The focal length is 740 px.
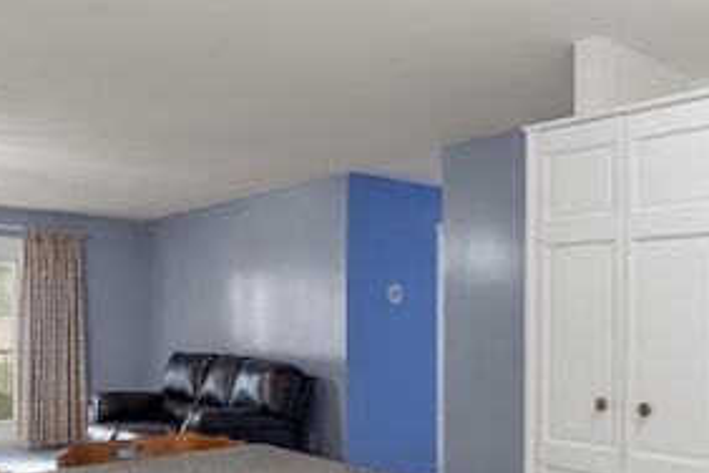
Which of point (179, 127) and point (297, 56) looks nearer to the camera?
point (297, 56)

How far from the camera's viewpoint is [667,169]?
2.28 metres

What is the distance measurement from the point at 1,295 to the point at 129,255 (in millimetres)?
1294

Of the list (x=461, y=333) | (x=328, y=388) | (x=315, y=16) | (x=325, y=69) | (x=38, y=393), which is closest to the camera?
(x=315, y=16)

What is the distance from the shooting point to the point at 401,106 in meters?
4.09

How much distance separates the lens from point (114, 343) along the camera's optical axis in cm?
844

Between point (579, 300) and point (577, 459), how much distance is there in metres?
0.56

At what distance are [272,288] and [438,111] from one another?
3.07 meters

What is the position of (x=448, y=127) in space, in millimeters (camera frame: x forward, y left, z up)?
(4450, -582, 628)

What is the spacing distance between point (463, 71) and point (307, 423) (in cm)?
353

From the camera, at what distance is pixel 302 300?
6.34 m

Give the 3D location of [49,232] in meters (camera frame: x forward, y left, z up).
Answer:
(8.09, 2.99, -0.02)

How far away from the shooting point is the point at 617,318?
7.76ft

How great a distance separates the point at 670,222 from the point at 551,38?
3.52ft

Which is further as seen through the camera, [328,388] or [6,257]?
[6,257]

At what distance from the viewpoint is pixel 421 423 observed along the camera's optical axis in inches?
237

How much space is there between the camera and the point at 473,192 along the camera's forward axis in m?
4.74

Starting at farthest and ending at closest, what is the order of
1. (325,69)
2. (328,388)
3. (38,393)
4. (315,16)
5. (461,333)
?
(38,393)
(328,388)
(461,333)
(325,69)
(315,16)

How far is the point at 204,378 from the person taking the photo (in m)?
6.81

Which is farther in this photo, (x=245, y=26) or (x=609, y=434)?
(x=245, y=26)

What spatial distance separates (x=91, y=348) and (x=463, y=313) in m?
5.02

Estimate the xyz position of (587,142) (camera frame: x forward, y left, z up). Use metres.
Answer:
(2.53, -0.81, 0.32)

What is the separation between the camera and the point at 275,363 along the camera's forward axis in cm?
624
